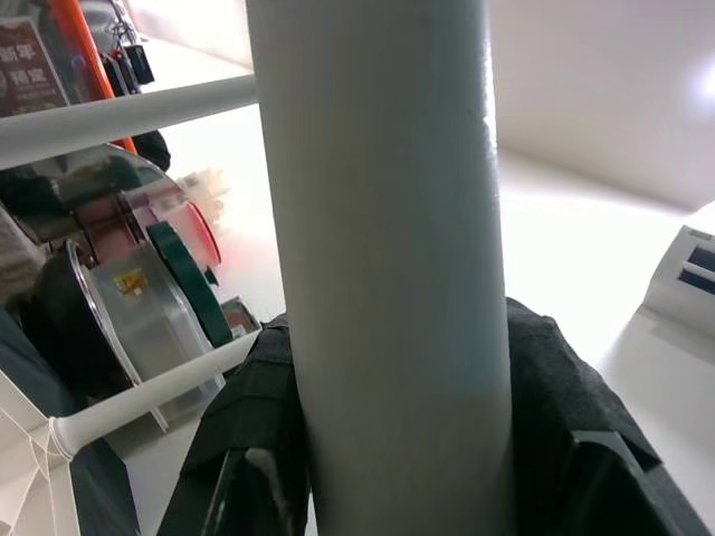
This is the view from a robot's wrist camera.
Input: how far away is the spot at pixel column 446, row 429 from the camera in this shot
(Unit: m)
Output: 0.060
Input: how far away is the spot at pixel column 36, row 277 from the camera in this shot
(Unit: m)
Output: 0.818
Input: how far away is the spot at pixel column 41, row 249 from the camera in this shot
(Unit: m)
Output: 0.911
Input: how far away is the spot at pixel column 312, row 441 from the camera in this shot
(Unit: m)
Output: 0.066
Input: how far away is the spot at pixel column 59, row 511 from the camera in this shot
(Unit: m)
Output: 0.399
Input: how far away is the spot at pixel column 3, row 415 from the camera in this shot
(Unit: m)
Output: 0.382
